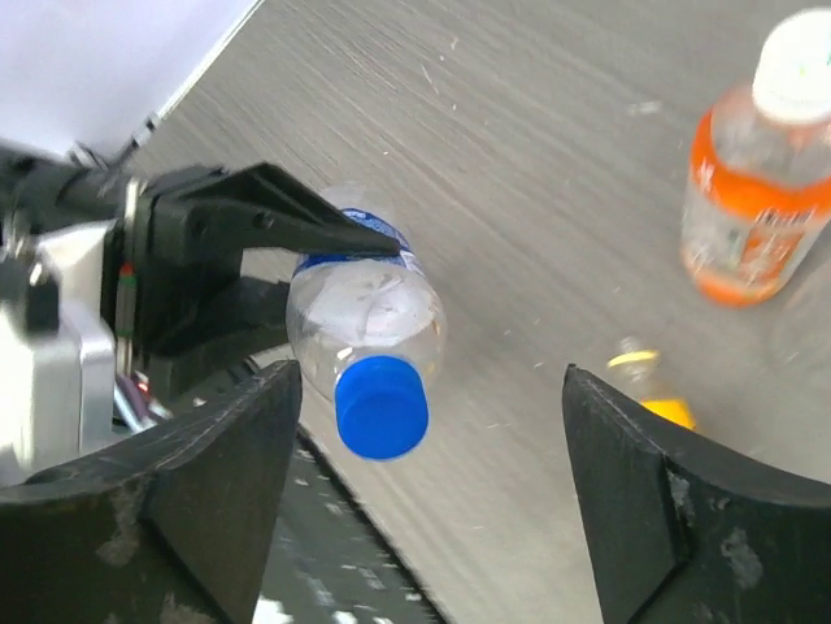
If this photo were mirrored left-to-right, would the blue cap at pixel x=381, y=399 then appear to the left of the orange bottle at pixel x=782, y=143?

No.

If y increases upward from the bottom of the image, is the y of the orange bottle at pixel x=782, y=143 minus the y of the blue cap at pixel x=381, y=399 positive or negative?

Positive.

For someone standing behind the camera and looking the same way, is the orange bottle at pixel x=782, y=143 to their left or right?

Right.

